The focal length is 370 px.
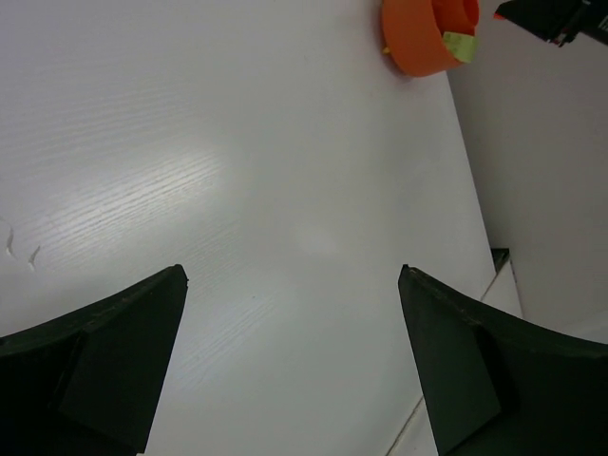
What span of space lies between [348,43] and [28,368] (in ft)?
1.792

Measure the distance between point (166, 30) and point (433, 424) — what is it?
0.371m

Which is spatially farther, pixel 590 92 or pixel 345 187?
pixel 590 92

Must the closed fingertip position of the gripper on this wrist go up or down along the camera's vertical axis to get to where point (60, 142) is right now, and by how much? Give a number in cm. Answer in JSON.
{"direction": "up", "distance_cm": 8.4}

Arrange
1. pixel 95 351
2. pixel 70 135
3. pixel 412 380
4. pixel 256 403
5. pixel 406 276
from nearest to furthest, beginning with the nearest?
pixel 95 351 → pixel 406 276 → pixel 70 135 → pixel 256 403 → pixel 412 380

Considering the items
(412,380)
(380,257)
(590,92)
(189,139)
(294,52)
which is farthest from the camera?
(590,92)

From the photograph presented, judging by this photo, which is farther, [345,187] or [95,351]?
[345,187]

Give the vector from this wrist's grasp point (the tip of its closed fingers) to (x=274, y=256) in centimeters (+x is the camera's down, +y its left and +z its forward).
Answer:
(1.2, 3.0, 26.3)

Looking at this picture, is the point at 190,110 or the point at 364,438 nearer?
the point at 190,110

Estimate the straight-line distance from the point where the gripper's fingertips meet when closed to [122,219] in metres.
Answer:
0.216

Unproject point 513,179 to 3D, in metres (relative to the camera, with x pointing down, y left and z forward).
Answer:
(-0.107, -0.447, 0.803)

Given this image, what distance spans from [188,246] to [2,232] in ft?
0.446

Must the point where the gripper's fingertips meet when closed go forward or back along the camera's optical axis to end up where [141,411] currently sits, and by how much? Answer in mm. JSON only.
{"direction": "back", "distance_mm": 39}

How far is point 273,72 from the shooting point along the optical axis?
1.391ft

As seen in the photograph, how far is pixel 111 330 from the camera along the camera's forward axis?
0.308ft

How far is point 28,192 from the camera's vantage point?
26.3 cm

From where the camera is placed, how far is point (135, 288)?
118 millimetres

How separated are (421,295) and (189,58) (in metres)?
0.333

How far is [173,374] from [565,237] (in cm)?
82.2

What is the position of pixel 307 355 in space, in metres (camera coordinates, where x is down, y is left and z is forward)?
(0.150, 0.000, 0.438)

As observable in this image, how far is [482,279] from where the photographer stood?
0.797m

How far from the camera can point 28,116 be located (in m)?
0.266

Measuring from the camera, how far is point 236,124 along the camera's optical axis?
0.387 metres

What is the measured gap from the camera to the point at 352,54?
527 mm

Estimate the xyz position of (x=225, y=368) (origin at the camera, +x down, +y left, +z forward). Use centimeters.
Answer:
(13.7, 8.0, 36.4)

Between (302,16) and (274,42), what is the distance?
68 millimetres

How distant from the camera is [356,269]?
50.9 cm
